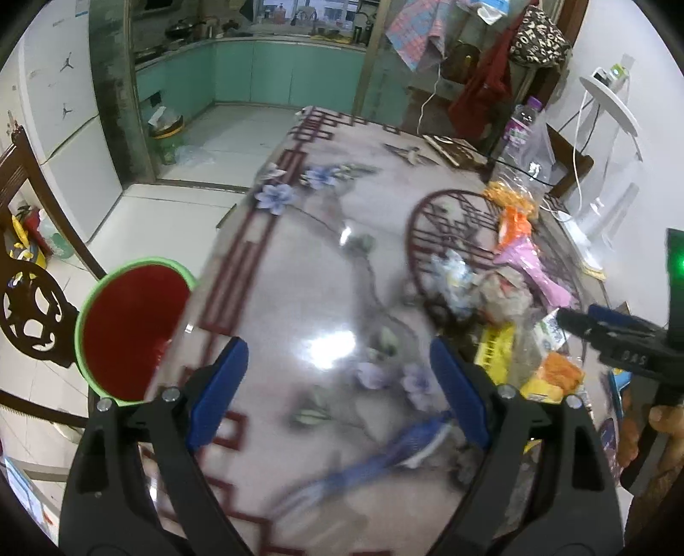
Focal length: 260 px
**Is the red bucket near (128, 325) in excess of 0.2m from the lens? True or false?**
True

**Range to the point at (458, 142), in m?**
0.578m

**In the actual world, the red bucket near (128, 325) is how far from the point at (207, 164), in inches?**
59.4in

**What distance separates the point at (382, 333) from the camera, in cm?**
27.7cm

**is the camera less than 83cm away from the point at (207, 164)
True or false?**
False

